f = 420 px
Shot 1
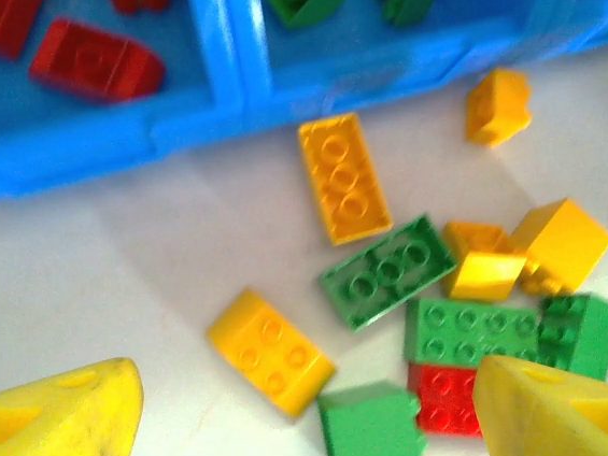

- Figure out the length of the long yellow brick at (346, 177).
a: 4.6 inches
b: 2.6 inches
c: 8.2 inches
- b
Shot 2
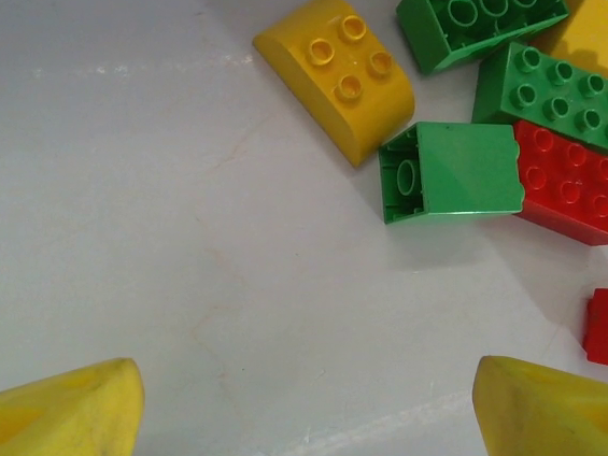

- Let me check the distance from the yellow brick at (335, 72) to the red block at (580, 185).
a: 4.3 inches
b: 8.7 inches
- a
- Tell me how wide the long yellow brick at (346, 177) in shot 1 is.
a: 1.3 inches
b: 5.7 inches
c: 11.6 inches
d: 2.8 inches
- a
